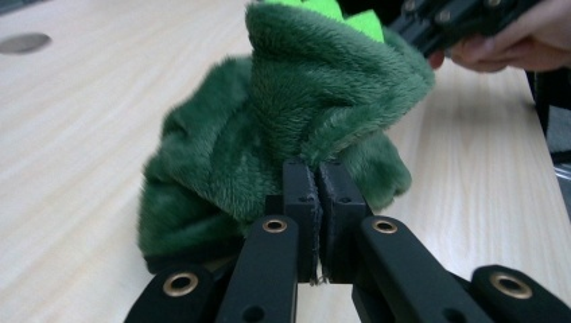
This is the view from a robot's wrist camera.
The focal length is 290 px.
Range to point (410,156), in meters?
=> approximately 0.231 m
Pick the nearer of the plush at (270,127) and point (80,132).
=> the plush at (270,127)
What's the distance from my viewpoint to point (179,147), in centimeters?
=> approximately 12.4 cm
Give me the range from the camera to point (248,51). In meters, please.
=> approximately 0.330 m
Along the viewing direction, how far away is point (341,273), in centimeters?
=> approximately 8.3 cm
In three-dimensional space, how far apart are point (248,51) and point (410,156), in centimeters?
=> approximately 21.0 cm
